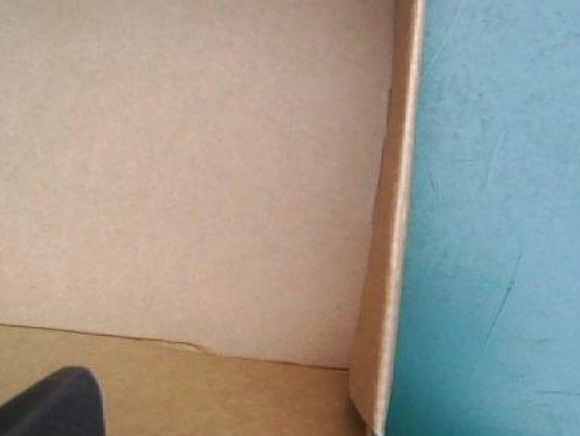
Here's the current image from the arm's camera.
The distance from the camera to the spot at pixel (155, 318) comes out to 320 mm.
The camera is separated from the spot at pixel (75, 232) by 328 mm.
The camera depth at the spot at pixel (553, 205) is 301 mm.
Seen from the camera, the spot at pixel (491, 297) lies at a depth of 302 mm.
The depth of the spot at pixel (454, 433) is 300 mm.
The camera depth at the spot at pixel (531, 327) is 298 mm.
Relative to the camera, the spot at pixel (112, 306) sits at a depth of 323 mm.
